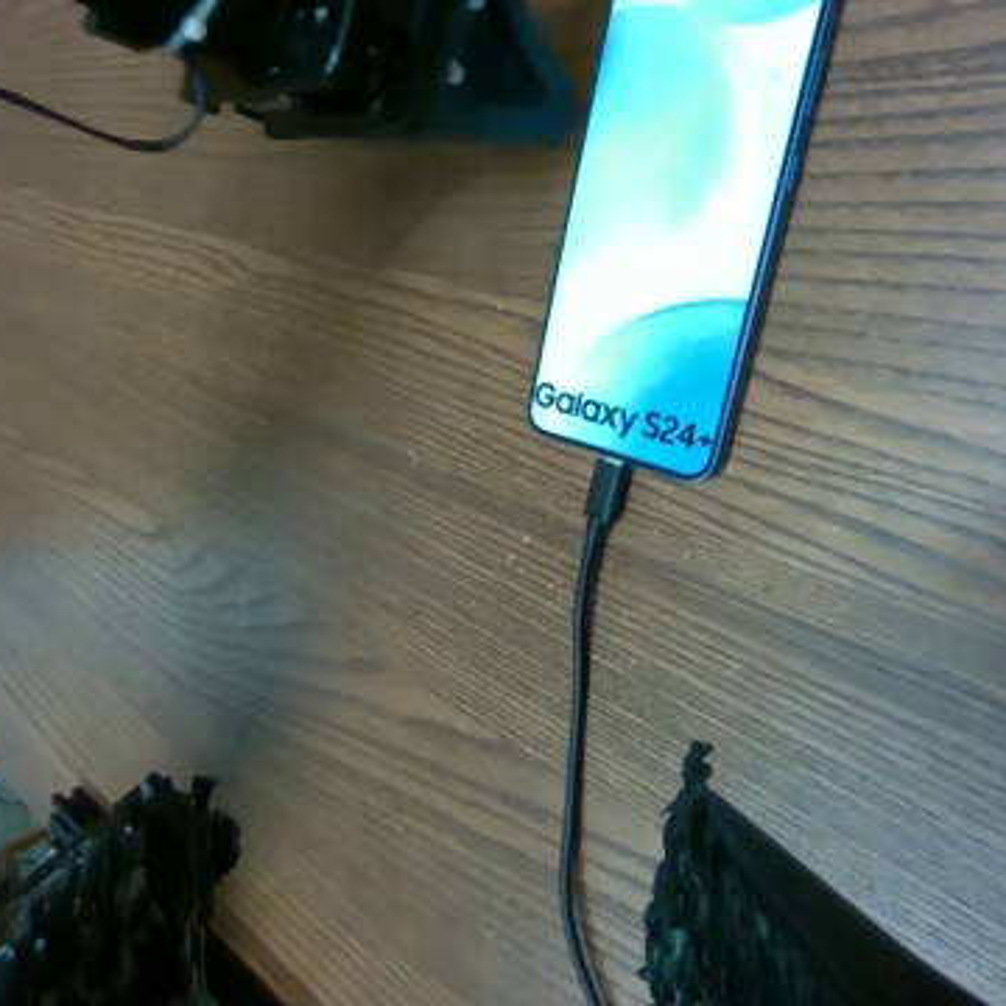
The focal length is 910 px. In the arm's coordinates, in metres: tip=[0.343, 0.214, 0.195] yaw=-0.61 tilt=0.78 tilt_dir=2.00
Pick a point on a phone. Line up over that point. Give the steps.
Phone: at (711, 79)
Spot straight below the gripper: (925, 591)
Offset right in the picture ≈ -0.062 m
Offset up in the picture ≈ 0.151 m
Picture right, in the arm's axes = (cos(yaw), sin(yaw)) = (cos(-0.61), sin(-0.61)) = (0.820, -0.573)
Picture up, in the arm's axes = (-sin(yaw), cos(yaw)) = (0.573, 0.820)
Move = offset right × picture right + offset up × picture up = -0.062 × (0.820, -0.573) + 0.151 × (0.573, 0.820) = (0.036, 0.159) m
Goal = tip + move = (0.343, 0.214) + (0.036, 0.159) = (0.379, 0.373) m
Distance to move = √(0.036² + 0.159²) = 0.163 m
Lined up before the move (within 0.02 m)? 0.163 ≥ 0.02, so no
